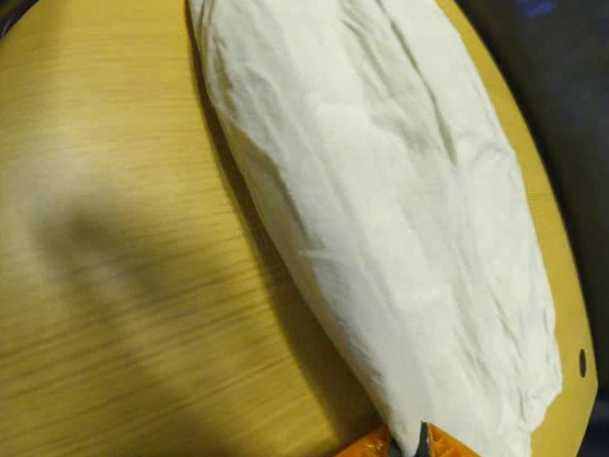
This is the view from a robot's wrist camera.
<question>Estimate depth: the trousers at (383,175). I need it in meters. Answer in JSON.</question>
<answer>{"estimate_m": 0.192}</answer>
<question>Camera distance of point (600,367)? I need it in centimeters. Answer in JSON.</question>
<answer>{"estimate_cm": 51.2}</answer>
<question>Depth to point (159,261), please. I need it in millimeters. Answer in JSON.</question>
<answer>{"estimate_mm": 104}</answer>
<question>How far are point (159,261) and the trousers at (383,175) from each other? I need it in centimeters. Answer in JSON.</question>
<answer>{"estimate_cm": 13.3}</answer>
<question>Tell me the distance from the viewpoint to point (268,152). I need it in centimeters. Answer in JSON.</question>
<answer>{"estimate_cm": 13.2}</answer>
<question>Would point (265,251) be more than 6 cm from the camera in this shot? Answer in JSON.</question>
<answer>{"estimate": true}</answer>
